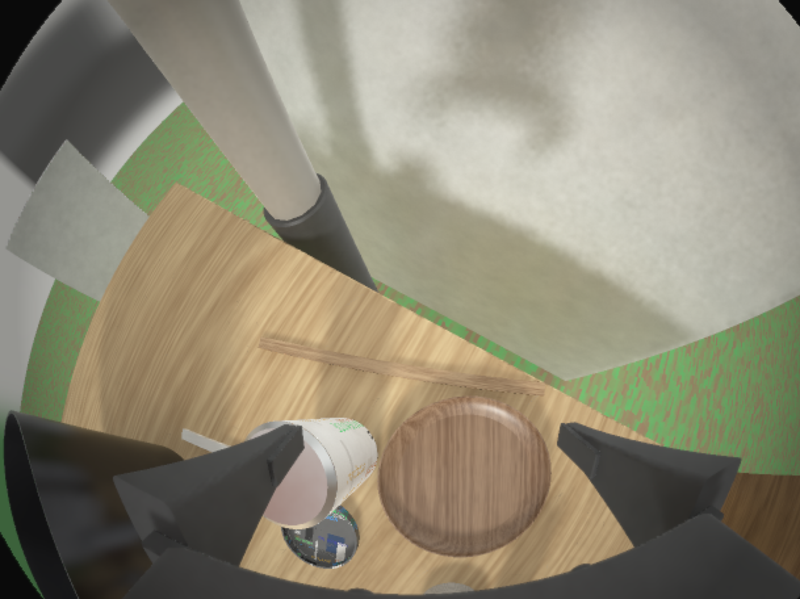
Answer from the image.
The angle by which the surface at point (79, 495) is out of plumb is 3°.
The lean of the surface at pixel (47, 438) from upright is 2°.
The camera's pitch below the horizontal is 68°.
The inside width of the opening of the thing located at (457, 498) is 15 cm.
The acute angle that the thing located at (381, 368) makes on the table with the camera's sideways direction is 11°.
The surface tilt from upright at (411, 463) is 90°.
